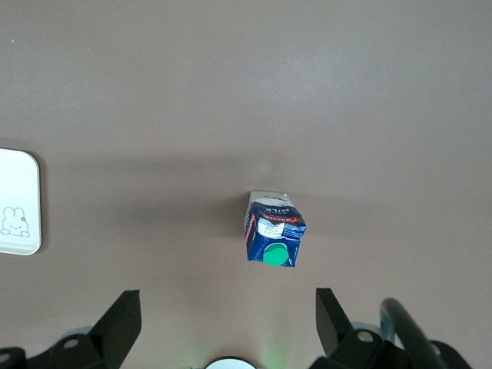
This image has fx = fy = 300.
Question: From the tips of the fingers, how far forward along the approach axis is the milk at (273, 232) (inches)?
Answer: 8.7 in ahead.

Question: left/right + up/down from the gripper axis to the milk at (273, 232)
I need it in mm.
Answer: Move 46 mm right and 27 mm down.

